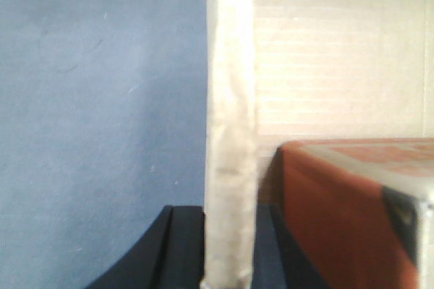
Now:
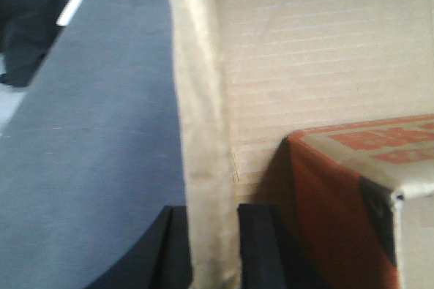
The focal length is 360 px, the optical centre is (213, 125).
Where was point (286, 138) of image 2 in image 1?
[280, 148]
